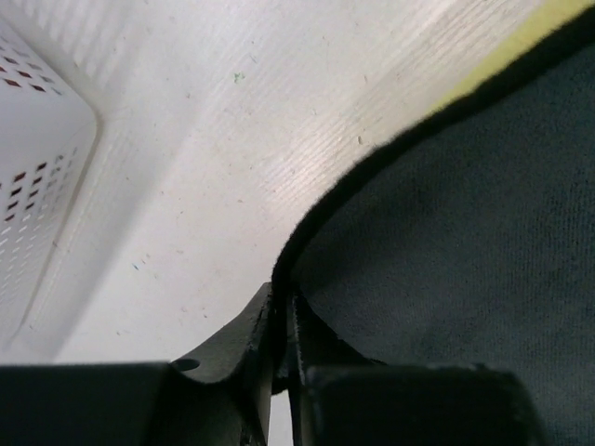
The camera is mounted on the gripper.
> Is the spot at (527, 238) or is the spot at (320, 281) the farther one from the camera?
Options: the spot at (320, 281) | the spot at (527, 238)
the spot at (320, 281)
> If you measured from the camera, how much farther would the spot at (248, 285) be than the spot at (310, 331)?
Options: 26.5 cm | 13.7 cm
13.7 cm
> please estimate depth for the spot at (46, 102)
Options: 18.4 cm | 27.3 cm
18.4 cm
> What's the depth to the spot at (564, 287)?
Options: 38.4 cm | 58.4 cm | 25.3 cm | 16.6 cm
16.6 cm
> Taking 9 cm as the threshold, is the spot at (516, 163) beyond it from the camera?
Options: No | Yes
Yes
